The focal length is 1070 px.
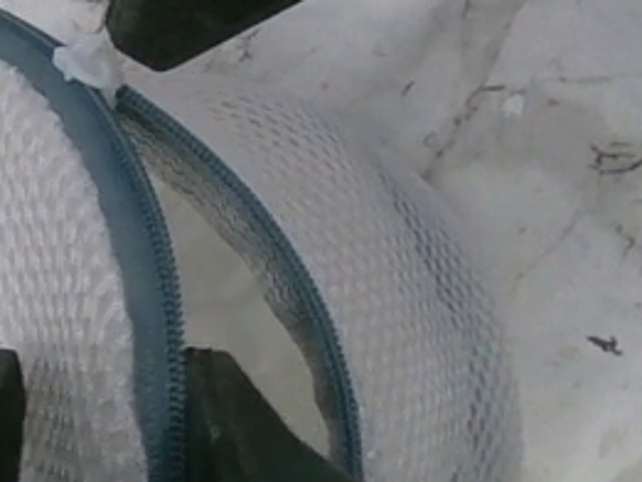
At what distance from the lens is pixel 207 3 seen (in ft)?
0.41

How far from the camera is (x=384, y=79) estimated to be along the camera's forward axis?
0.940ft

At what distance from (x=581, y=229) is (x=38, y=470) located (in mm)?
184

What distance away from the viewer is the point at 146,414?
0.415 feet

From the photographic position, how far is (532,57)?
0.936 ft

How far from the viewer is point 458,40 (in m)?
0.29

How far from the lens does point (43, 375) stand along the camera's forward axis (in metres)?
0.14

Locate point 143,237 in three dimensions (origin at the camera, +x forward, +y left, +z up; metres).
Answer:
(0.133, 0.023, 0.000)

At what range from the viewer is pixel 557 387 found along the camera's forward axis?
28.7cm

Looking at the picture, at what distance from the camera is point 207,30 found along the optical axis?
0.423 ft

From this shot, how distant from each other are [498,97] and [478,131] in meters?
0.01

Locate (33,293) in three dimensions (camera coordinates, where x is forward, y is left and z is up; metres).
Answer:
(0.143, 0.040, -0.007)

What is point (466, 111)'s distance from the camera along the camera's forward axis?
286mm

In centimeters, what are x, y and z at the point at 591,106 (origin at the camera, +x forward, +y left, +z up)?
(28.5, -6.7, 3.4)
